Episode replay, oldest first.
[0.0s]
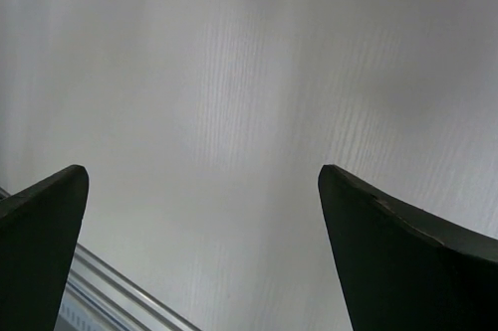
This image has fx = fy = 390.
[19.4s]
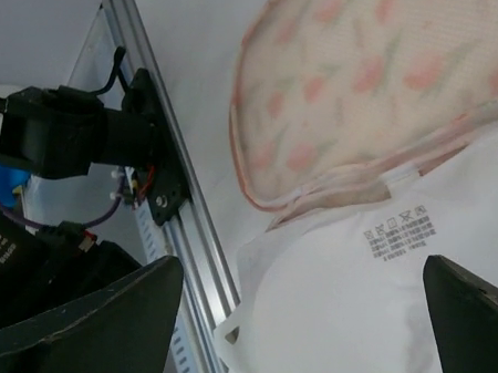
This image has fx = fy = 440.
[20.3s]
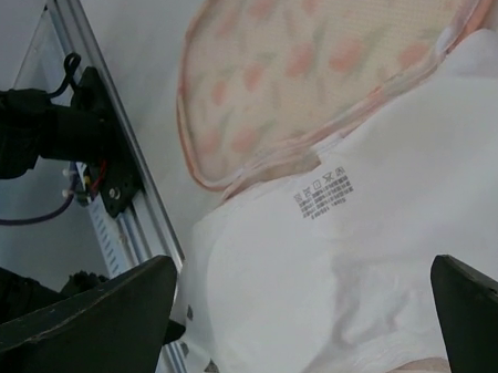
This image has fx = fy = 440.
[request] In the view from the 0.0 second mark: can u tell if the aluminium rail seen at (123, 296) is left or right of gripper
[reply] Pretty sure it's left.
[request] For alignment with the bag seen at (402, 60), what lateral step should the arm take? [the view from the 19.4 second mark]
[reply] Best guess: 61 millimetres to the right.
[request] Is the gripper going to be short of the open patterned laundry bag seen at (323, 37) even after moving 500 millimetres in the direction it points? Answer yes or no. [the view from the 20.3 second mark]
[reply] no
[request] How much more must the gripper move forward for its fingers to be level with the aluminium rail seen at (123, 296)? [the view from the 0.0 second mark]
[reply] Approximately 54 millimetres.
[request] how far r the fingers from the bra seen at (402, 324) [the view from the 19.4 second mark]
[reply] 98 millimetres from the fingertips.
